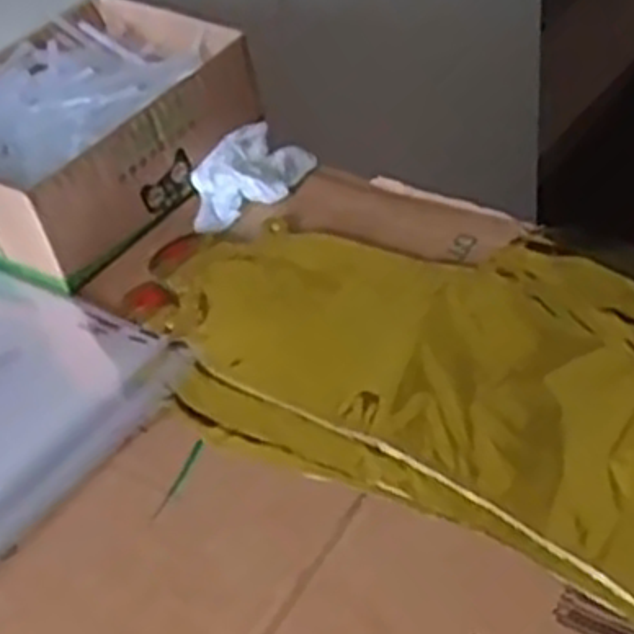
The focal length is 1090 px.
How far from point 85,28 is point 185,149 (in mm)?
123

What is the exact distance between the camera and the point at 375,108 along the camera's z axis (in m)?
1.677

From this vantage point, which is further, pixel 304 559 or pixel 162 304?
pixel 162 304

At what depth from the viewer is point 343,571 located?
473mm

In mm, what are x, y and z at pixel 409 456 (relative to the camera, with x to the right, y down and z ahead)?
(43, 65, 506)

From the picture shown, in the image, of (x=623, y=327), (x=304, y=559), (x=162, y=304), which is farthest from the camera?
(x=162, y=304)

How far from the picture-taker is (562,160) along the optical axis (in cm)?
151.1

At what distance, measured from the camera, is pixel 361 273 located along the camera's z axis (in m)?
0.607

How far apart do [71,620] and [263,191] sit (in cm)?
28.3

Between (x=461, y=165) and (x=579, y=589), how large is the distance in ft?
4.015

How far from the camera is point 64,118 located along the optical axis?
63.7 cm

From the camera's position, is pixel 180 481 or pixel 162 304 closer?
pixel 180 481

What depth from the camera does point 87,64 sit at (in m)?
0.688

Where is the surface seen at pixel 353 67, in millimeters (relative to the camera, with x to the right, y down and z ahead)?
(58, -386, 1681)

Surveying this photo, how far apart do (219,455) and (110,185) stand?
178mm

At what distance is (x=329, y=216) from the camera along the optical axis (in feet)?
2.112

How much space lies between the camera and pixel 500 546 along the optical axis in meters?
0.469

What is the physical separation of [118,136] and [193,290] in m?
0.094

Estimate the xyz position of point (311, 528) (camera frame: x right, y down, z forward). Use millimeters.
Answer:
(-2, 94, 490)

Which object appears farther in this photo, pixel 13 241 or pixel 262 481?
pixel 13 241

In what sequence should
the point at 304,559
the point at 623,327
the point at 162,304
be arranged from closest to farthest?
the point at 304,559 < the point at 623,327 < the point at 162,304

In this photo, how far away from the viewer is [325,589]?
46.9cm

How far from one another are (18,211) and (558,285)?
28.8 centimetres
